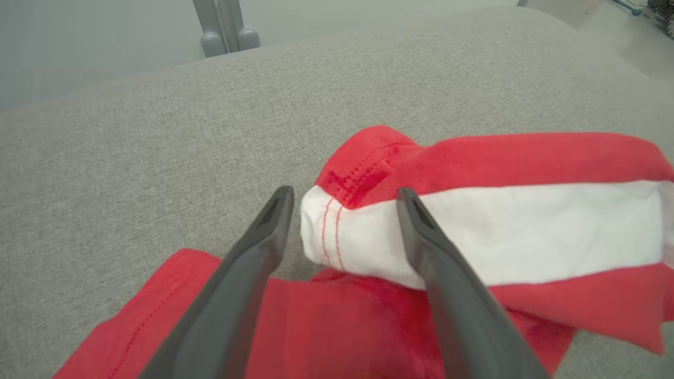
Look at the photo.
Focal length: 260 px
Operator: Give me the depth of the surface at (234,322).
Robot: It's roughly 6.1 cm from the lens.
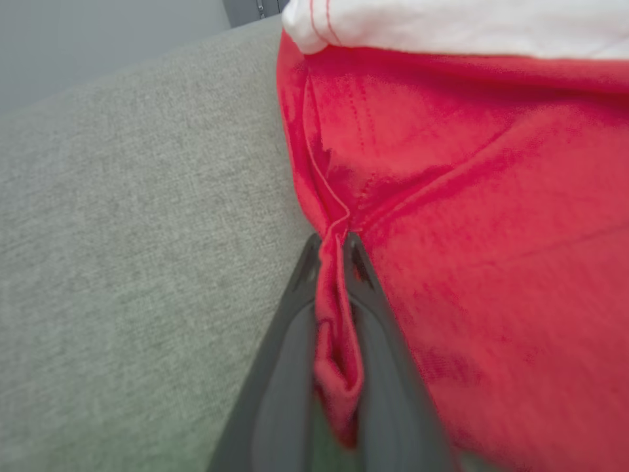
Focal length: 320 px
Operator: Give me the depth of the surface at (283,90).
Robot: It's roughly 10.8 cm from the lens.
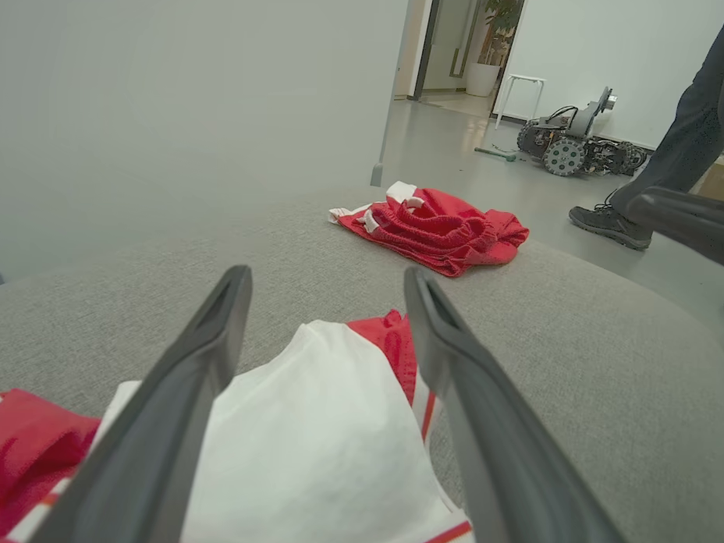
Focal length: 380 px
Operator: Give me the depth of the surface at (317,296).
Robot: It's roughly 29.7 cm from the lens.
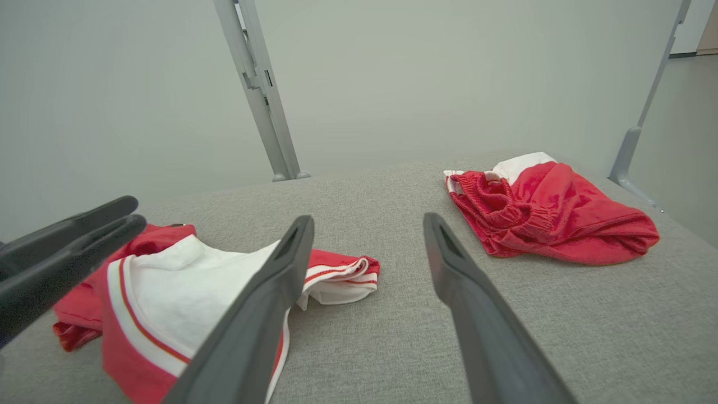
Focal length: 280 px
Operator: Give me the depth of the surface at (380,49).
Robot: It's roughly 59.4 cm from the lens.
